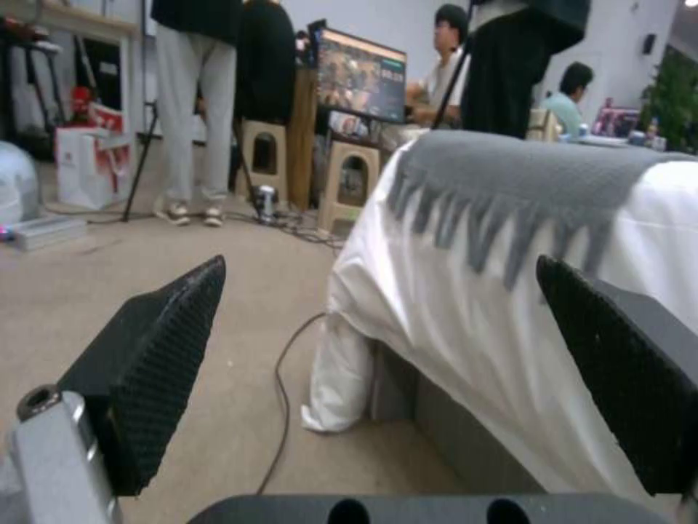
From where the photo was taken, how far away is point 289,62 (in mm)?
2354

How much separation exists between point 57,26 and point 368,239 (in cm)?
197.8

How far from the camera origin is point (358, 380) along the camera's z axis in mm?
832

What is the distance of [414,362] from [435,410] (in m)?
0.213

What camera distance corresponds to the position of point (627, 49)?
4.252 metres

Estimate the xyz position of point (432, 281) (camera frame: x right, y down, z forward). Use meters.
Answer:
(0.150, 0.025, 0.636)

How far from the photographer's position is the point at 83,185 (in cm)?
168.5

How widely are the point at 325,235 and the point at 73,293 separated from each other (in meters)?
1.255

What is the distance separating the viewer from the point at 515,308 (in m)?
0.487

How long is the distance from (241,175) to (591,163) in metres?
2.254

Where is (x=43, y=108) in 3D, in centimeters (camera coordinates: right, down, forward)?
(-189.7, -71.6, 220.9)

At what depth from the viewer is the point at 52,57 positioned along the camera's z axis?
8.584ft

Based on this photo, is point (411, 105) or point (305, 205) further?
point (411, 105)

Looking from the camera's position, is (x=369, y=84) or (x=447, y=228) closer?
(x=447, y=228)

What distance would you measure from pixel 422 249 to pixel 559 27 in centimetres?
88.5

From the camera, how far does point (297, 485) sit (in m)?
0.690

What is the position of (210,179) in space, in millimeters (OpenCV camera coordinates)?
(-734, -330, 1894)

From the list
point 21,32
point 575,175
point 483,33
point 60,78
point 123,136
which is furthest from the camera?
point 60,78

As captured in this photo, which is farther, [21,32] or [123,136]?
[21,32]

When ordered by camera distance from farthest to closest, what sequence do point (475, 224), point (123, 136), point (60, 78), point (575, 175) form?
point (60, 78), point (123, 136), point (475, 224), point (575, 175)

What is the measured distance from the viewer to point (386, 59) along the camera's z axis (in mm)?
2276

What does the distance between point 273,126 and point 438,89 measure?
1266 millimetres

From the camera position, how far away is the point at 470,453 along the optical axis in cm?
73.4
